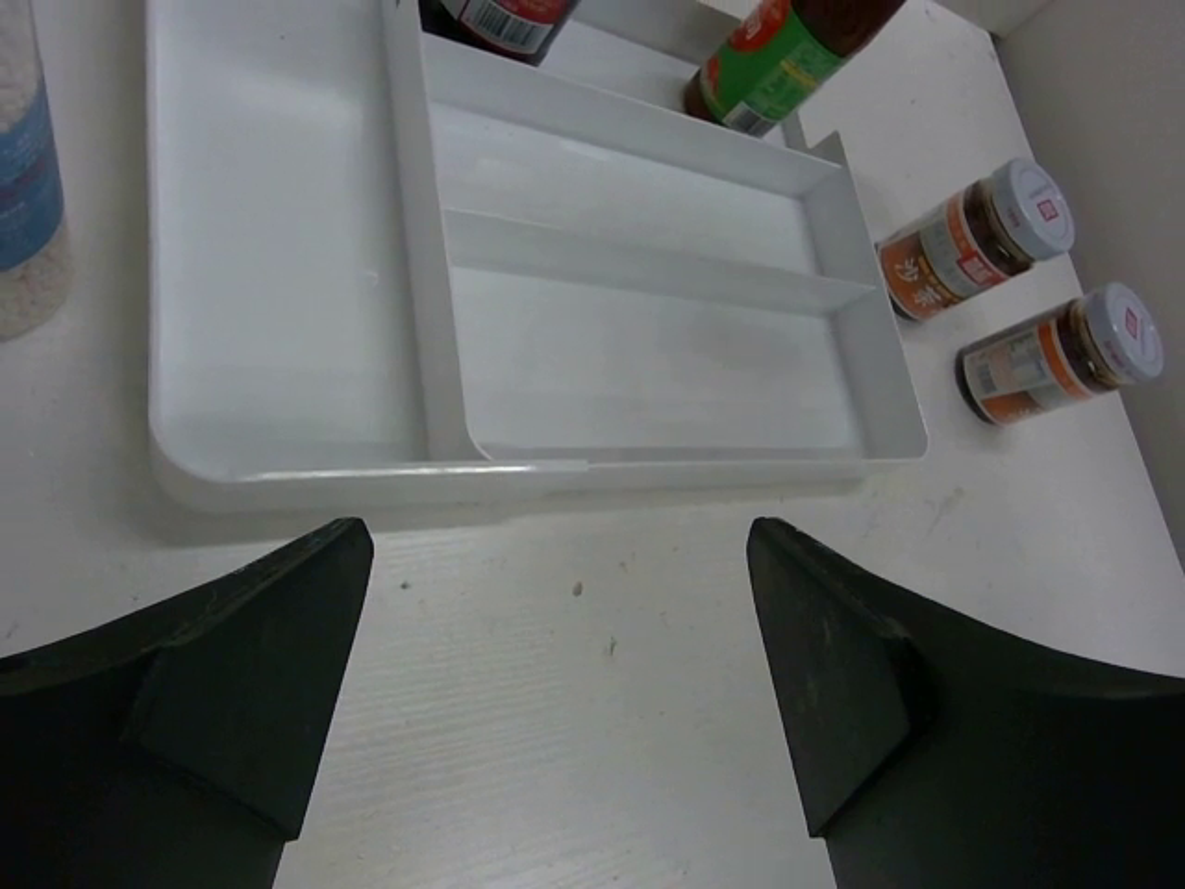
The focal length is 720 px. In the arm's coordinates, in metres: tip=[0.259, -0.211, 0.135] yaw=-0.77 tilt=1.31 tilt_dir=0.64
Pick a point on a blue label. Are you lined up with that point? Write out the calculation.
Blue label: at (30, 180)
Where the gripper would land if lowered vertically: (378, 619)
Gap right in the picture ≈ -0.113 m
Gap up in the picture ≈ 0.082 m
Picture right, in the arm's axes = (cos(yaw), sin(yaw)) = (cos(-0.77), sin(-0.77)) = (0.718, -0.696)
Picture up, in the arm's axes = (-sin(yaw), cos(yaw)) = (0.696, 0.718)
Move = gap right × picture right + gap up × picture up = -0.113 × (0.718, -0.696) + 0.082 × (0.696, 0.718) = (-0.024, 0.138) m
Goal = tip + move = (0.259, -0.211) + (-0.024, 0.138) = (0.235, -0.073) m
Length of the move = √((-0.024)² + 0.138²) = 0.140 m
Lined up (within 0.02 m)? 0.140 ≥ 0.02, so no
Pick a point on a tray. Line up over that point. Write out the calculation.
Tray: at (474, 276)
Where the gripper would land if lowered vertically: (378, 619)
Gap right in the picture ≈ 0.023 m
Gap up in the picture ≈ 0.144 m
Picture right, in the arm's axes = (cos(yaw), sin(yaw)) = (cos(-0.77), sin(-0.77)) = (0.718, -0.696)
Picture up, in the arm's axes = (-sin(yaw), cos(yaw)) = (0.696, 0.718)
Move = gap right × picture right + gap up × picture up = 0.023 × (0.718, -0.696) + 0.144 × (0.696, 0.718) = (0.117, 0.087) m
Goal = tip + move = (0.259, -0.211) + (0.117, 0.087) = (0.376, -0.124) m
Length of the move = √(0.117² + 0.087²) = 0.146 m
Lined up to begin with (within 0.02 m)? 0.146 ≥ 0.02, so no
